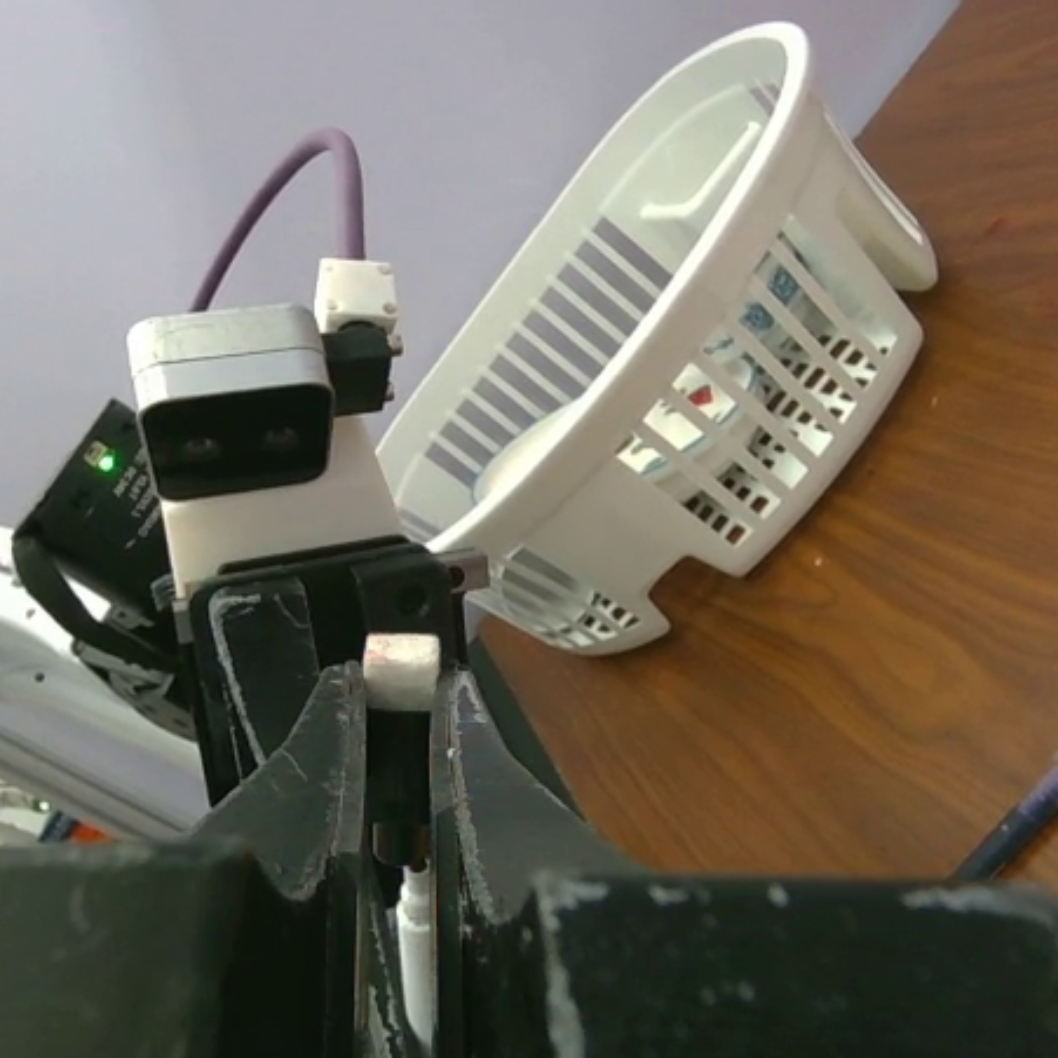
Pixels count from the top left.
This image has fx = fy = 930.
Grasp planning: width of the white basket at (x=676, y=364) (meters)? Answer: Close to 0.324 m.
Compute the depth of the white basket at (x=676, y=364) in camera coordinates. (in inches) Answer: The camera is 17.6 in from the white basket at (x=676, y=364).
